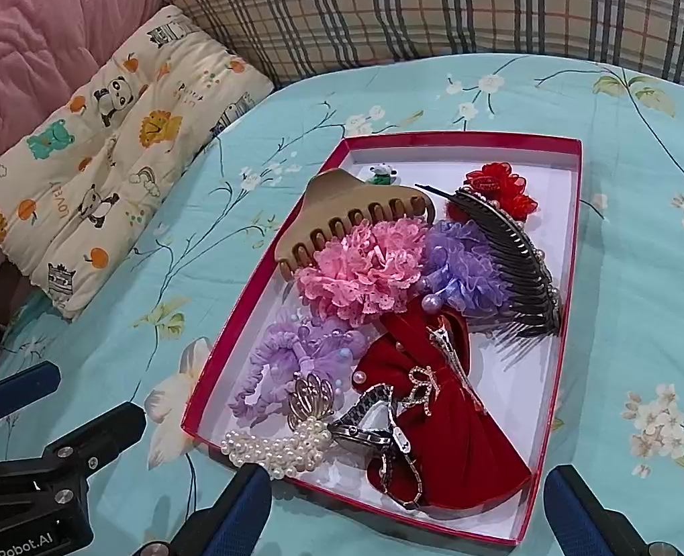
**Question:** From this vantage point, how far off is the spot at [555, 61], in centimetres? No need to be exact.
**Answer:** The spot at [555, 61] sits 33 centimetres from the camera.

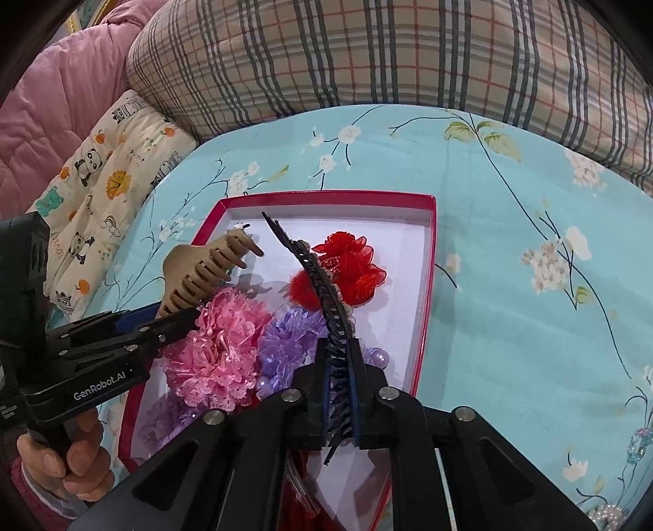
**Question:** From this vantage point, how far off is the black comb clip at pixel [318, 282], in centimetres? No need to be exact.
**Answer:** The black comb clip at pixel [318, 282] sits 14 centimetres from the camera.

